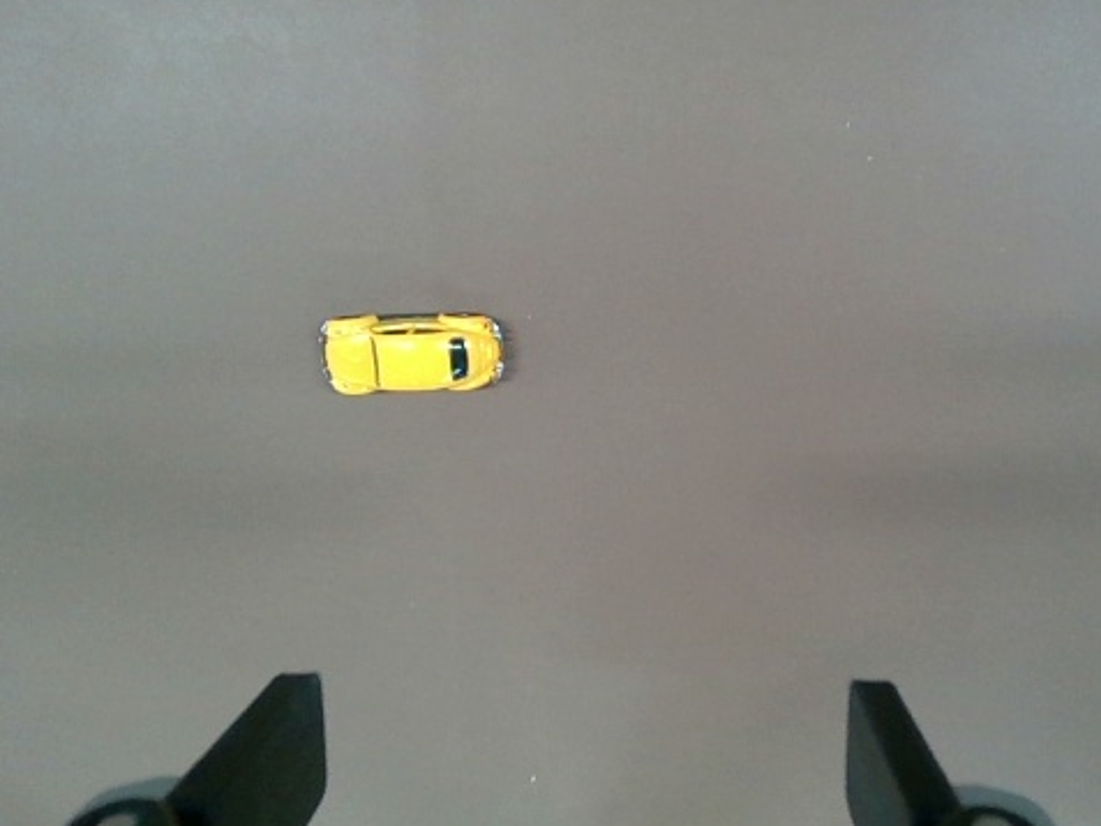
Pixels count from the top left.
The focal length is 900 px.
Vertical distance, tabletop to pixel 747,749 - 0.0cm
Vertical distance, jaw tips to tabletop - 39.3cm
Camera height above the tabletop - 53.7cm
